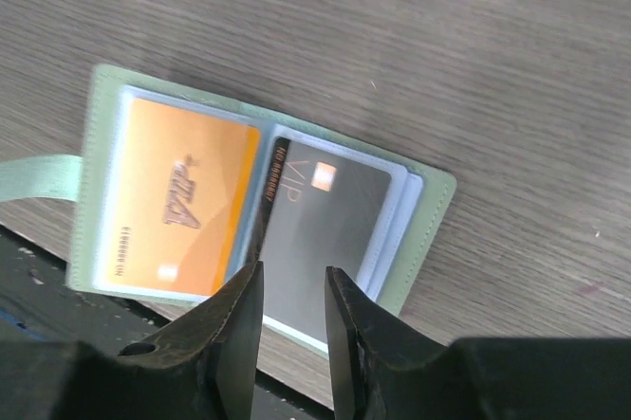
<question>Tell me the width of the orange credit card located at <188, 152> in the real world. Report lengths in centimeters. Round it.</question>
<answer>5 centimeters</answer>
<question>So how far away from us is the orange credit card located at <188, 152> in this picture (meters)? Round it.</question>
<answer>0.17 meters</answer>
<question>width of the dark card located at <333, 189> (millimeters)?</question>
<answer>46 millimeters</answer>
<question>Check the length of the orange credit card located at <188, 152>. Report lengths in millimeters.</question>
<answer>84 millimeters</answer>
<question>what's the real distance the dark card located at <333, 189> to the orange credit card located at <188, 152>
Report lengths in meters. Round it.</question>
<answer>0.06 meters</answer>
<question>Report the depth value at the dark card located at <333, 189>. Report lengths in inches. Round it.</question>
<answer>7 inches</answer>
